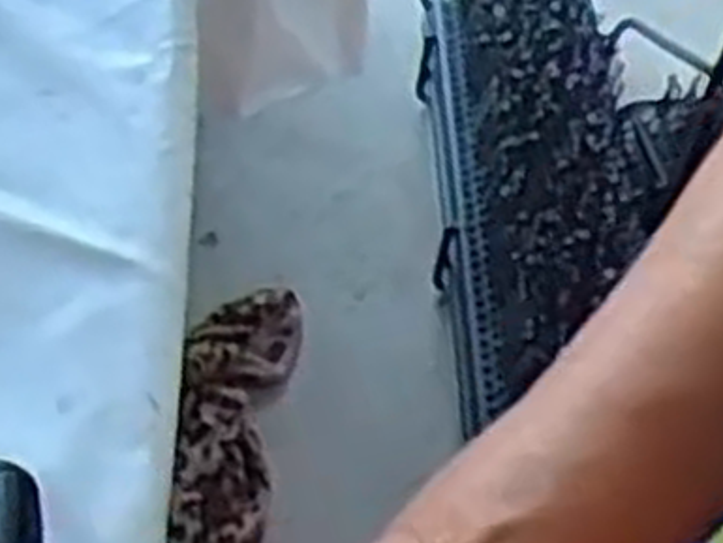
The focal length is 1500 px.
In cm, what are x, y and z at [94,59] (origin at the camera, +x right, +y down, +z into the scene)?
(-10.7, -8.5, 59.4)

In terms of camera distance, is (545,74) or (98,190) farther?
(545,74)

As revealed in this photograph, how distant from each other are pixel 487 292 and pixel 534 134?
147 mm

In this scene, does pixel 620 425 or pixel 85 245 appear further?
pixel 85 245

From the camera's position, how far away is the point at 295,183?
4.214 ft

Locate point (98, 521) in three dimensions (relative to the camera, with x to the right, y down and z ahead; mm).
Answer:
(-82, 78, 463)

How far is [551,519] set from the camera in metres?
0.28

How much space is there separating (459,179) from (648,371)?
2.974ft

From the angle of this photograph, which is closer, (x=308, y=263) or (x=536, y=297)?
(x=536, y=297)

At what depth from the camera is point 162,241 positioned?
0.54 meters

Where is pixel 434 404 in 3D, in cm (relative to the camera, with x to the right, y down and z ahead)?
(5.8, 10.6, 121.2)

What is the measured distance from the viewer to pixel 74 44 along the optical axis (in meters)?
0.60

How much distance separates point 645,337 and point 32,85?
343 mm

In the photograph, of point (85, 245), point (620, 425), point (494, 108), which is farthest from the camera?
point (494, 108)

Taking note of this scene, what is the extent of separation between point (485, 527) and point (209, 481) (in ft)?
2.63

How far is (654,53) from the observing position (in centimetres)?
129.2

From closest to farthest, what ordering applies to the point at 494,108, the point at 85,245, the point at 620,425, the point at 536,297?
the point at 620,425 → the point at 85,245 → the point at 536,297 → the point at 494,108

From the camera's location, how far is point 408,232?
4.204 ft

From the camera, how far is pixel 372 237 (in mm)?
1272

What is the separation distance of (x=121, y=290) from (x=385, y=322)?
27.88 inches

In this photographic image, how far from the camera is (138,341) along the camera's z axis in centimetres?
50.5

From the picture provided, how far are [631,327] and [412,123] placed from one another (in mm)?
1035

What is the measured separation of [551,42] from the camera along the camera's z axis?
126.6 cm
